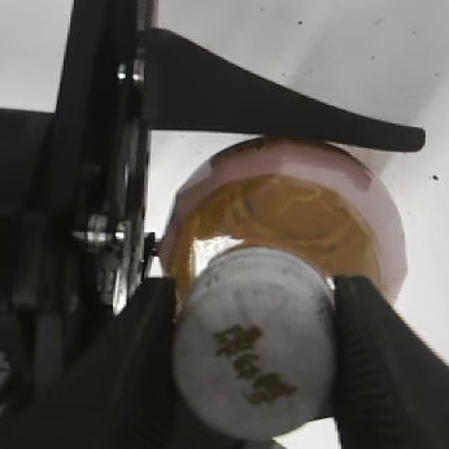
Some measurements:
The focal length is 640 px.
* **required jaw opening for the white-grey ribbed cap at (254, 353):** 1 inch
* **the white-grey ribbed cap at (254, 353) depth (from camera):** 4 inches
